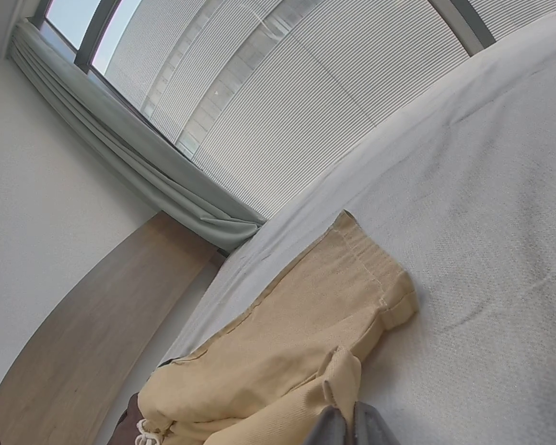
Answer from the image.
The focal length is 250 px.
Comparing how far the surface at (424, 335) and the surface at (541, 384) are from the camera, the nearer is the surface at (541, 384).
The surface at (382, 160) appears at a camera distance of forty-three centimetres.
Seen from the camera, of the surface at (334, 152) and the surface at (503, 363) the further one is the surface at (334, 152).
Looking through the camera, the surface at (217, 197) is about one hundred thirty-one centimetres away.
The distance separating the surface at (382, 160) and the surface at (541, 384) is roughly forty-four centimetres.
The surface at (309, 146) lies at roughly one hundred eighteen centimetres from the camera.
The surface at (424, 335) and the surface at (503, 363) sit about four centimetres from each other.
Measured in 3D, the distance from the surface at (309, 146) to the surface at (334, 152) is twelve centimetres.
